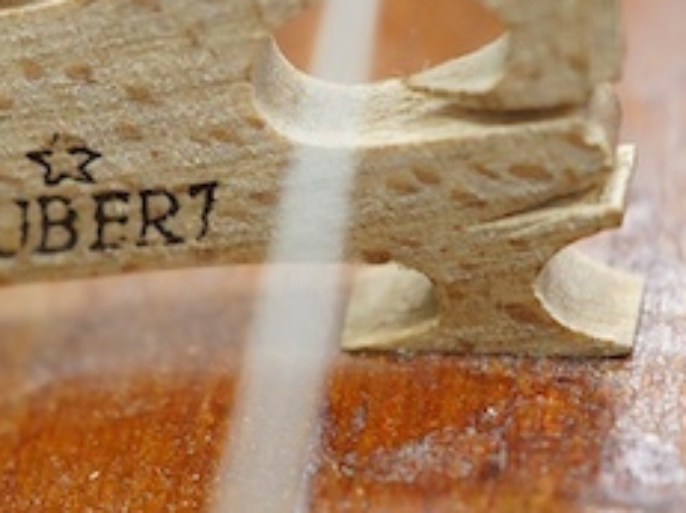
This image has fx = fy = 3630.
Query: How far is the bridge kidney-shaped hole at pixel <417, 37> from me, looking through this camera? In inches, please. Answer in a sentence.
Result: The distance from the camera to the bridge kidney-shaped hole at pixel <417, 37> is 6.2 inches.
